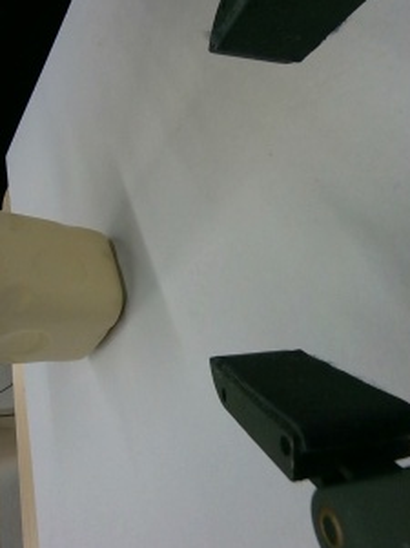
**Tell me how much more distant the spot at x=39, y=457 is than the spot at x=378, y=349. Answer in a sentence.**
Taking the spot at x=378, y=349 as the reference, the spot at x=39, y=457 is farther away by 22.4 centimeters.

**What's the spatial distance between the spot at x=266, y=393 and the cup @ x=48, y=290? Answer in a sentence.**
distance from the spot at x=266, y=393 to the cup @ x=48, y=290 is roughly 19.9 centimeters

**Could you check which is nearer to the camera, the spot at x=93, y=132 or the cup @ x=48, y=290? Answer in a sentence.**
Depth-wise, of the spot at x=93, y=132 and the cup @ x=48, y=290, the nearer is the cup @ x=48, y=290.

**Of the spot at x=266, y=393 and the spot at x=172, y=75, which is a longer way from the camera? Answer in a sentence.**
Comparing how far the spot at x=266, y=393 and the spot at x=172, y=75 are from the camera, the farther is the spot at x=172, y=75.

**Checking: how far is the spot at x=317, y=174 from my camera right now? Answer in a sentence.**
The spot at x=317, y=174 lies at roughly 17.9 centimeters from the camera.

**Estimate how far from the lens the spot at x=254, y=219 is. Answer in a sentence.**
The image puts the spot at x=254, y=219 at a depth of 20.6 centimeters.

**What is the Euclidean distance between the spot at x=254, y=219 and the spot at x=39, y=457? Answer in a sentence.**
The vector from the spot at x=254, y=219 to the spot at x=39, y=457 has a length of 31.3 centimeters.

